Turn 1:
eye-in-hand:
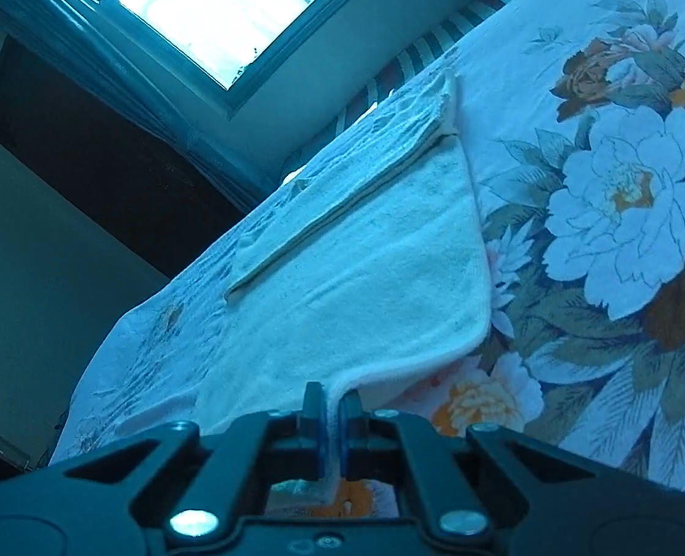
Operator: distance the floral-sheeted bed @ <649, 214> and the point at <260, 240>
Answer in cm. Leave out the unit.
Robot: 56.2
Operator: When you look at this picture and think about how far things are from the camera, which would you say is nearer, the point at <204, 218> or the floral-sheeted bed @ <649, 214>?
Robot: floral-sheeted bed @ <649, 214>
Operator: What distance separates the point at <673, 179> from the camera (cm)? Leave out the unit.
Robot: 20.5
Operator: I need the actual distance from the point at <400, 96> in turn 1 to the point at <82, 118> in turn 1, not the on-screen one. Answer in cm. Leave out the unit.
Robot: 228.6
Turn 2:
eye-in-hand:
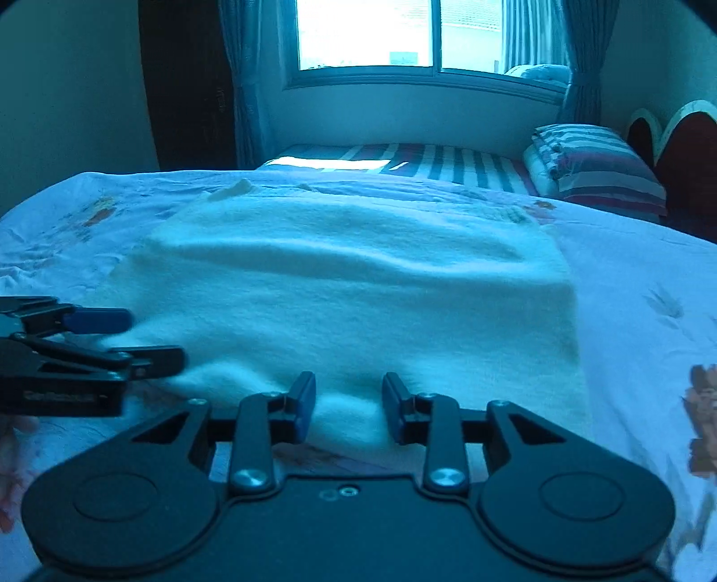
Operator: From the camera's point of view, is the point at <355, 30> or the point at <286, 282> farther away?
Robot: point at <355, 30>
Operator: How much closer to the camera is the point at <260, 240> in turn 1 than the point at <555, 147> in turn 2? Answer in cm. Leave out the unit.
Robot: 37.6
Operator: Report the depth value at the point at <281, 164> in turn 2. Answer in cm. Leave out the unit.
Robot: 152.7
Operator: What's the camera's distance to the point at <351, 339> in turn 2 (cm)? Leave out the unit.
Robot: 16.0
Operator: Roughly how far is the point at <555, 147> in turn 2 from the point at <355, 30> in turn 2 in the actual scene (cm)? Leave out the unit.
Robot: 130.5
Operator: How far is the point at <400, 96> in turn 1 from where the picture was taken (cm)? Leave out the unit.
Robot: 62.6
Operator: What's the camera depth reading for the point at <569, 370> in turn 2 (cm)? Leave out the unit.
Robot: 15.2
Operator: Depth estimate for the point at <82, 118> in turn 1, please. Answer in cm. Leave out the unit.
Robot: 218.2
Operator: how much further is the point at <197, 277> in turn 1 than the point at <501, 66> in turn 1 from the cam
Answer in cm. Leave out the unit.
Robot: 42.4
